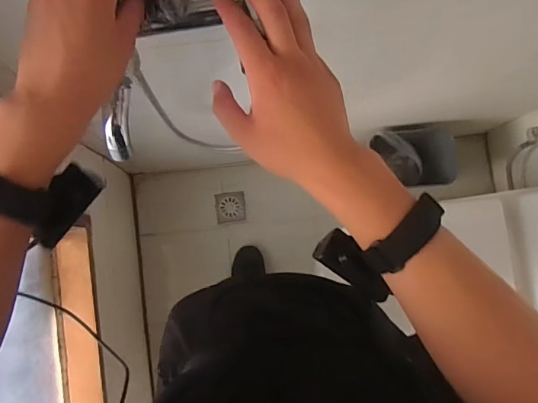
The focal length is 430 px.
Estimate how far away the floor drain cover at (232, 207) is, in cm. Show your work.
Edge pixels: (230, 192), (230, 223)
True span ≈ 10.7 cm
Apparent span = 223 - 192 = 31 px
Depth = focal length × true span / apparent span = 430 × 10.7 / 31 = 148.4 cm
